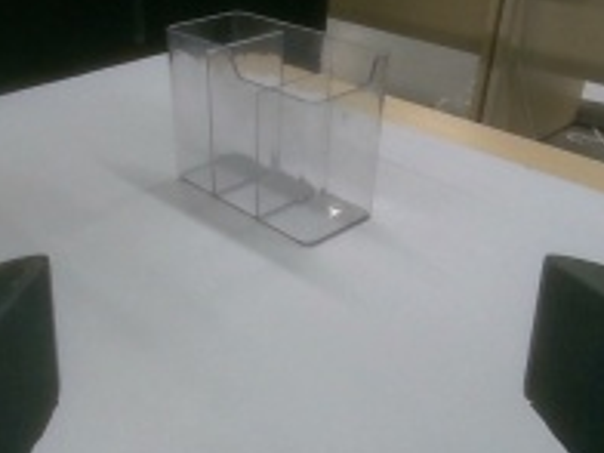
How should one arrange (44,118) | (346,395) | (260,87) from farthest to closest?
(44,118) > (260,87) > (346,395)

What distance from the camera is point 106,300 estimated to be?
332 millimetres

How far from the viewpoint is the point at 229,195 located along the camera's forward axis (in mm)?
419

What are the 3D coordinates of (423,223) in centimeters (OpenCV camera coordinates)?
(7.1, -0.2, 41.3)

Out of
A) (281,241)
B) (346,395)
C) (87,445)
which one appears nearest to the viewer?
(87,445)

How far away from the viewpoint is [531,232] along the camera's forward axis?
0.411 m

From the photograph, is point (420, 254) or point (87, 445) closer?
point (87, 445)

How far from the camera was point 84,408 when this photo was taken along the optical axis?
0.269 metres

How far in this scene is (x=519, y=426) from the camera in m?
0.277

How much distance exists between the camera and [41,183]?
17.18 inches

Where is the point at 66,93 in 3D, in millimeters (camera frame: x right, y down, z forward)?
(-209, -117, 578)

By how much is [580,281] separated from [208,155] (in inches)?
13.47

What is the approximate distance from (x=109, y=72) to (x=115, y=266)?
33.0 centimetres

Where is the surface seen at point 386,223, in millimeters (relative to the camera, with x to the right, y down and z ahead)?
(49, -2, 411)

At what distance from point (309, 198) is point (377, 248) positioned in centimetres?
5.1

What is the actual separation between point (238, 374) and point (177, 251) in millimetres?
106

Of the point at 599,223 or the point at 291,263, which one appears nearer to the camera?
the point at 291,263

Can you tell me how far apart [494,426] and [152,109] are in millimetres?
387

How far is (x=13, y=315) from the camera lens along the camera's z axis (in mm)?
77

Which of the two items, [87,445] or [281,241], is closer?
[87,445]

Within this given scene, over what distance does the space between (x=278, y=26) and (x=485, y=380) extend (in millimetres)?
242

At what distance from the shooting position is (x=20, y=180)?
438 mm

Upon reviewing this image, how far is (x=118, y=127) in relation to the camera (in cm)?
51.8
